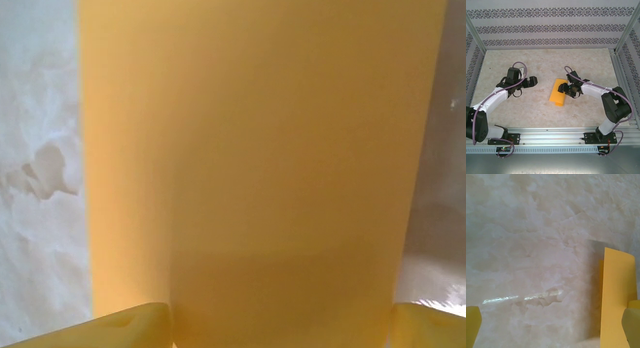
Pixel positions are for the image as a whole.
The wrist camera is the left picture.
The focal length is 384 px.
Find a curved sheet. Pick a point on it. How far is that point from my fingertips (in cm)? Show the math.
Where the fingertips would meet: pixel (282, 320), depth ≈ 9.3 cm
Curved sheet: pixel (259, 135), depth ≈ 8.7 cm
Ahead = object depth − fingertip depth = 8.7 − 9.3 = -0.6 cm
Right of the fingertips ≈ -0.5 cm
Down from the fingertips ≈ -4.5 cm
Straight-line distance = √(ahead² + right² + down²) = √((-0.6)² + (-0.5)² + (-4.5)²) = 4.6 cm
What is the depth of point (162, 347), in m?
0.088
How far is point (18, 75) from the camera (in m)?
0.177
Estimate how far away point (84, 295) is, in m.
0.195
